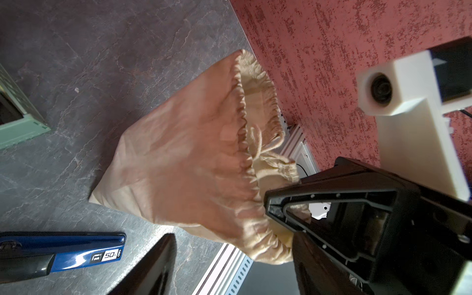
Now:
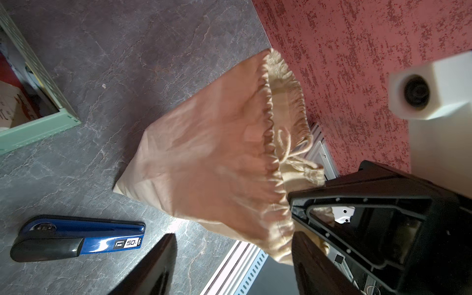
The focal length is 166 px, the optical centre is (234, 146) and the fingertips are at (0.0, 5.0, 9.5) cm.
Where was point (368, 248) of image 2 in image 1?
[342, 242]
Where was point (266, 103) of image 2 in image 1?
[239, 102]
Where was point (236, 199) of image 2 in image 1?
[213, 199]
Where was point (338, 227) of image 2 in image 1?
[314, 223]
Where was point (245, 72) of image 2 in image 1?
[220, 72]
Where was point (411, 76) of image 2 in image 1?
[376, 74]
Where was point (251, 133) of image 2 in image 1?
[227, 132]
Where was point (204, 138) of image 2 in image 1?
[182, 139]
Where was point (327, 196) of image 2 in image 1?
[302, 193]
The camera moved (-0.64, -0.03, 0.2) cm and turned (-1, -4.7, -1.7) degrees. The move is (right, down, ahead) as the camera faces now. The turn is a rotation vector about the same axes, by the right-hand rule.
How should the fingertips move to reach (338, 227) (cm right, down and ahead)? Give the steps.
In image 1: (314, 223)
Lens distortion: small
Corrected for the turn = (314, 223) rotated by (1, 4.7, 1.7) degrees = (328, 225)
Disparity in x = 328 − 338 = -10 px
Pixels from centre = 328 − 234 = 94 px
Depth = (focal length × move right − pixels from centre × move ahead) / disparity = (166 × (-0.64) − 94 × 0.2) / (-10) = (-106.24 − 18.8) / (-10) = -125.04 / (-10) = 12.5 cm
Right of the camera ≈ 7.8 cm
Down from the camera ≈ 5.7 cm
Offset = (right, down, depth) − fingertips = (7.8, 5.7, 12.5) − (0.0, 5.0, 9.5) = (7.8, 0.7, 3.0) cm
If I closed now, would that point be between the fingertips? no
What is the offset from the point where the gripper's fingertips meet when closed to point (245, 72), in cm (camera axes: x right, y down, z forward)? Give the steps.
In image 1: (220, 72)
Lens distortion: small
Corrected for the turn = (220, 72) rotated by (1, 4.7, 1.7) degrees = (236, 69)
Disparity in x = 236 − 245 = -9 px, too small to triangulate
Estimated depth ≈ 13.4 cm
Right of the camera ≈ 0.9 cm
Down from the camera ≈ -5.6 cm
Offset = (right, down, depth) − fingertips = (0.9, -5.6, 13.4) − (0.0, 5.0, 9.5) = (0.9, -10.6, 3.9) cm
If I closed now, would that point be between the fingertips? no
